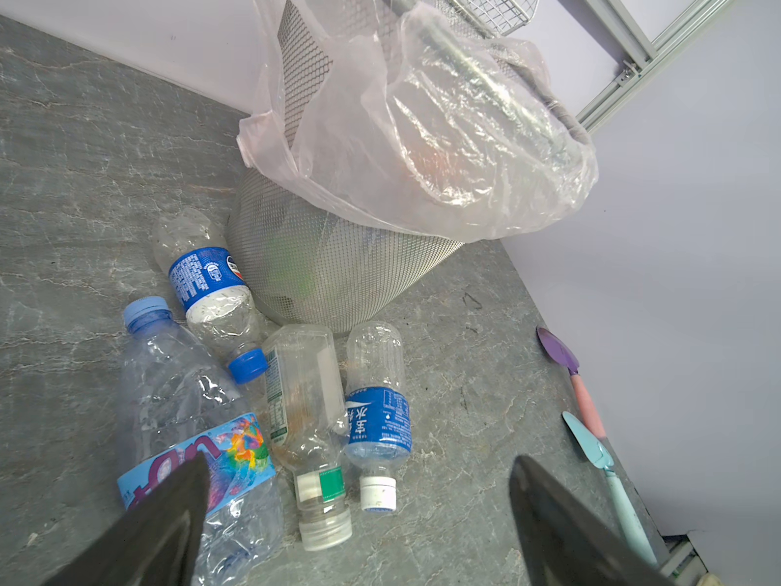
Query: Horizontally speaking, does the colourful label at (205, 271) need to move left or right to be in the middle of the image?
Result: right
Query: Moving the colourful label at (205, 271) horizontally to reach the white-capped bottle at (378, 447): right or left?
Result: right
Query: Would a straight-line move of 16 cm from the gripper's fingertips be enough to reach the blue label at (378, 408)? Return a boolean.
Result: false
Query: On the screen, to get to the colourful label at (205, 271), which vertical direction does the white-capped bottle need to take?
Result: up
